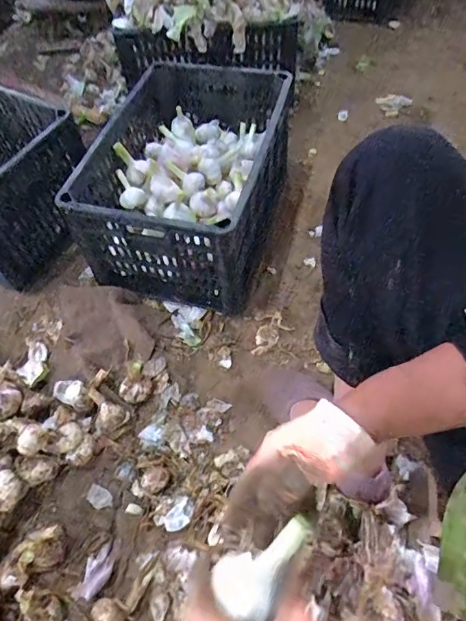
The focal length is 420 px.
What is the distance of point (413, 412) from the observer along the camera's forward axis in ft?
1.131

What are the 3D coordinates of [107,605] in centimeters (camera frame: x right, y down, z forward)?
(-16.2, 37.9, 54.6)

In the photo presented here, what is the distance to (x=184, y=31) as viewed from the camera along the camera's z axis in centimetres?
95.4

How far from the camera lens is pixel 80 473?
2.135ft

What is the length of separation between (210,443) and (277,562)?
36.5 centimetres

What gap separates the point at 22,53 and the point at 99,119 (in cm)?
56.1

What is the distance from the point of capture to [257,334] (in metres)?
0.773

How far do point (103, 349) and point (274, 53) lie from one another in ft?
2.667

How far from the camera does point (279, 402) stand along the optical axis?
68.9 centimetres

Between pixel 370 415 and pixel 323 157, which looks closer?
pixel 370 415

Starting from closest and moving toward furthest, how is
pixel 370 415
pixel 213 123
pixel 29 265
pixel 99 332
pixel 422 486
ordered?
pixel 370 415 < pixel 422 486 < pixel 99 332 < pixel 29 265 < pixel 213 123

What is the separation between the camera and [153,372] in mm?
750

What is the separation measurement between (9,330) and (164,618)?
57.1 centimetres

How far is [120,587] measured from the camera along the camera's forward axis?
1.945 ft

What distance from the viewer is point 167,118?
0.898m

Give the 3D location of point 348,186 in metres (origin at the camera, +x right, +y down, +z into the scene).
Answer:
(0.111, -0.120, 0.410)

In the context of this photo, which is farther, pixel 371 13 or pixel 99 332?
pixel 371 13

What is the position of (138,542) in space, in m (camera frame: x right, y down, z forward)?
(-0.140, 0.341, 0.624)

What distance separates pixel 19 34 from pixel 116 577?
159.7cm

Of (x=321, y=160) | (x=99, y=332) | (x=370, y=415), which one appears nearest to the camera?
(x=370, y=415)

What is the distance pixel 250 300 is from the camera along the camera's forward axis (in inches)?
31.25

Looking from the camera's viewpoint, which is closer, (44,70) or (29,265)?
(29,265)

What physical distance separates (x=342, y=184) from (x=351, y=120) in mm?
809
